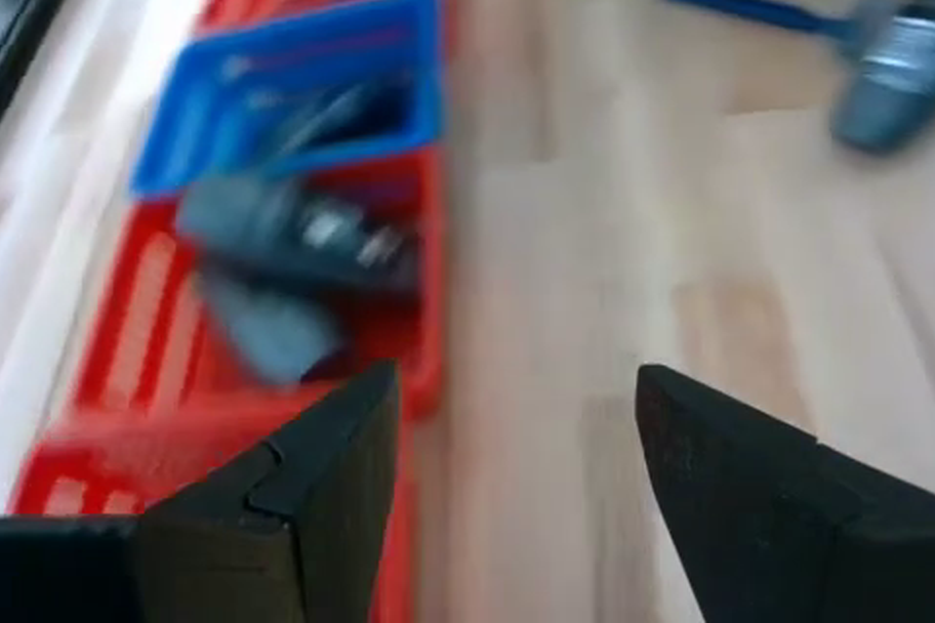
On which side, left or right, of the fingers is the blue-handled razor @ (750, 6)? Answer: right
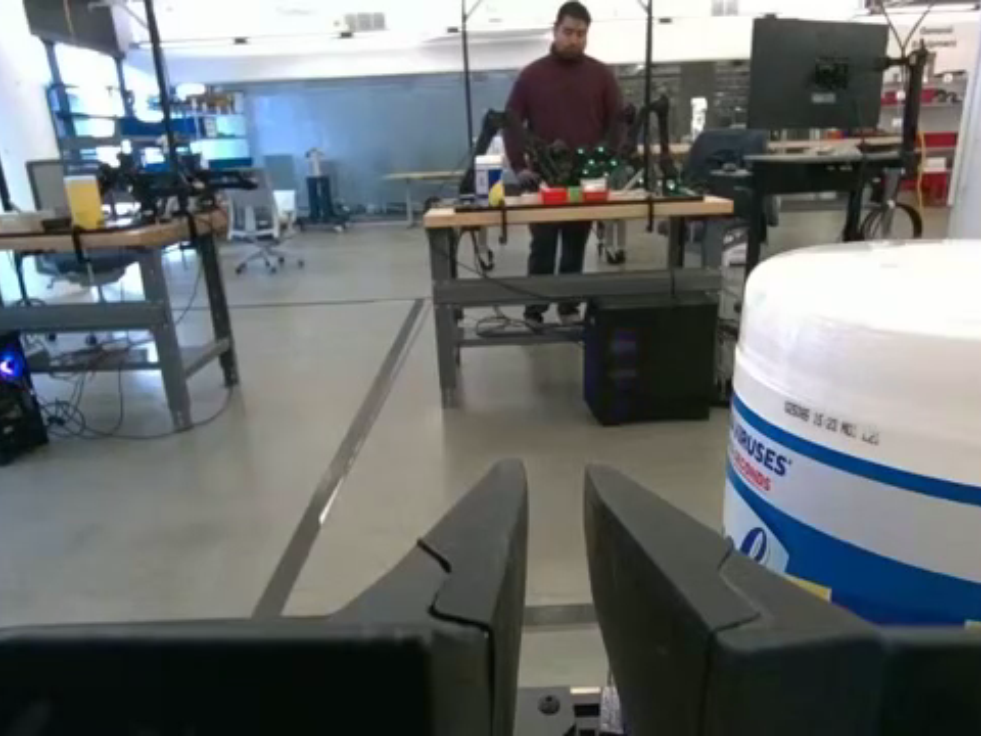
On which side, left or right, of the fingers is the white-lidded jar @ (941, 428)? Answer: right
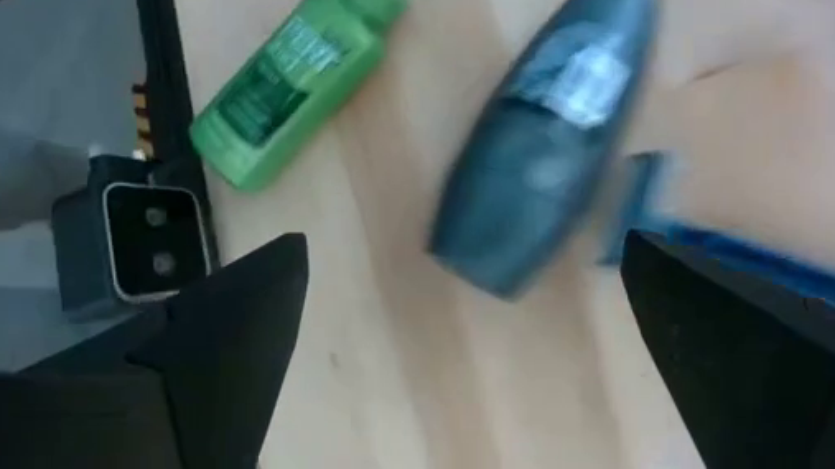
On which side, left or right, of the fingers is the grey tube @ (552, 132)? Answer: right
